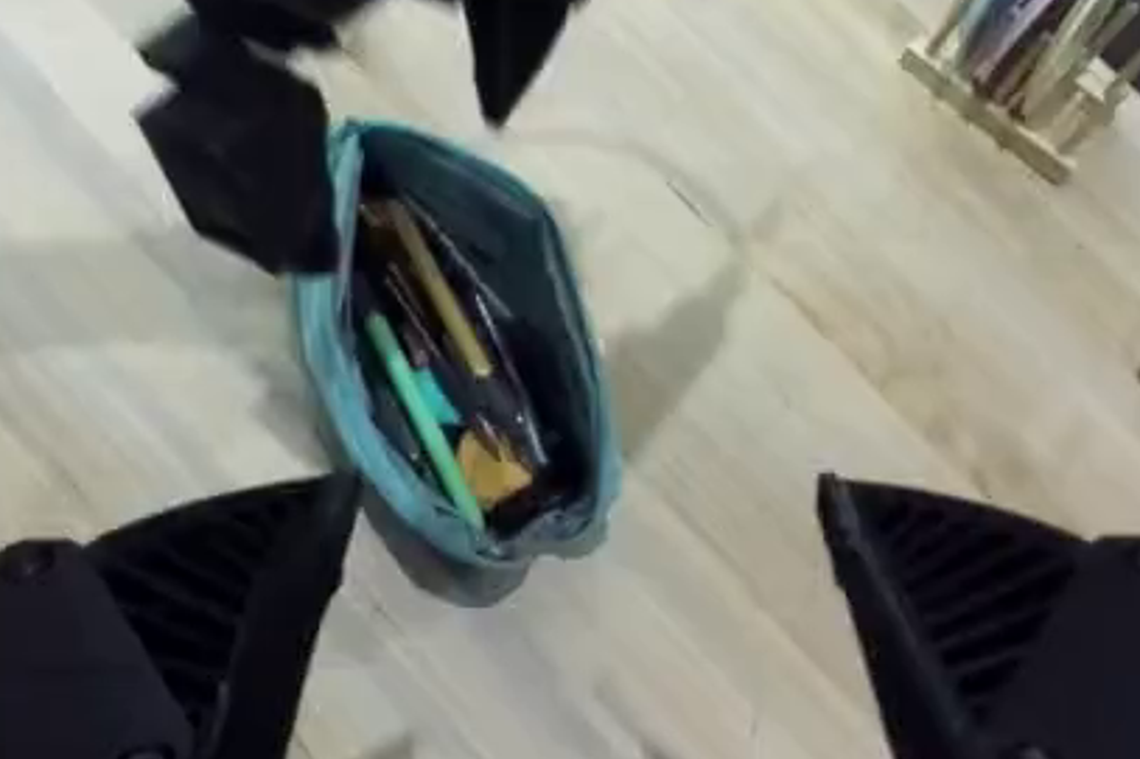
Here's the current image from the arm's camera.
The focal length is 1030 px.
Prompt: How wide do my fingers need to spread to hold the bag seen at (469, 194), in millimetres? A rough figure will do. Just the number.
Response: 117

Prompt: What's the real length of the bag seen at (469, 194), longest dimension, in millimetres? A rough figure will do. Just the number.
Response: 204

